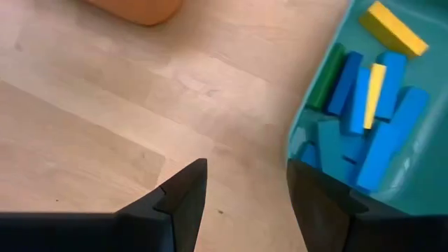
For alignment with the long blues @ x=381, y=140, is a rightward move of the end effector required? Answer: yes
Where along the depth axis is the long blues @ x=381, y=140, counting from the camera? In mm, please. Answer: 249 mm
